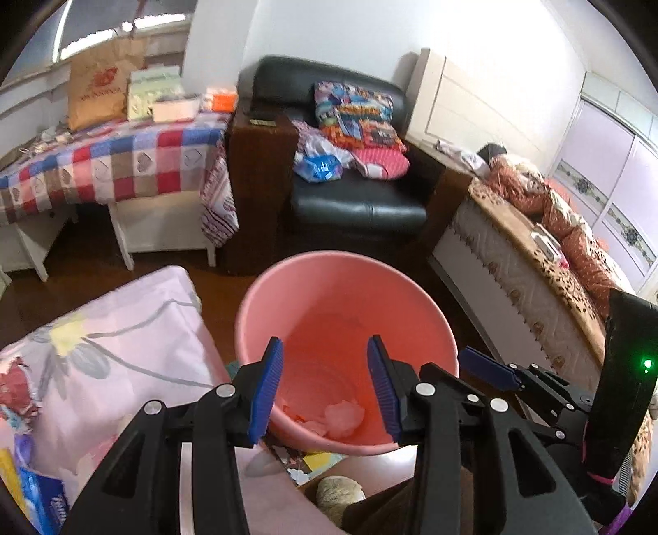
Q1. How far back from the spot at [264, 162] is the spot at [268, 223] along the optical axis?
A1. Something like 6.1 inches.

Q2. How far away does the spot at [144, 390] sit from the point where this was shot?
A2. Approximately 6.6 inches.

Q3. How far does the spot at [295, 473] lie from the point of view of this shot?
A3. Roughly 12.0 inches from the viewpoint.

